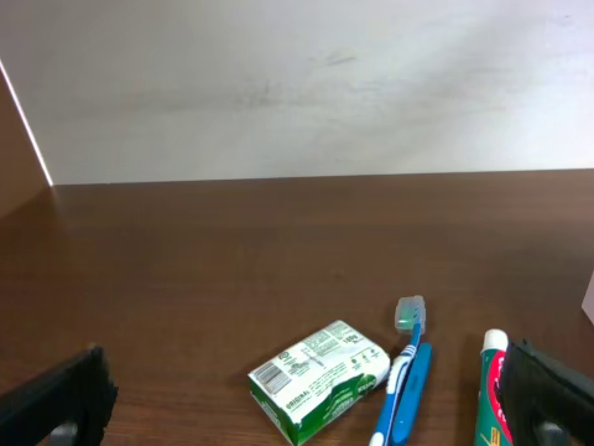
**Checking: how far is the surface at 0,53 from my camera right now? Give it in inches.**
24.7

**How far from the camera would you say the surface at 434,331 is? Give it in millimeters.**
327

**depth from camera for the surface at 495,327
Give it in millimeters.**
323

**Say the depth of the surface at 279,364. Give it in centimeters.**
27.1

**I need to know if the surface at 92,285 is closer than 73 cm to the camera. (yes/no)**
Yes

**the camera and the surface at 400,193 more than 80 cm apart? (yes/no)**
No

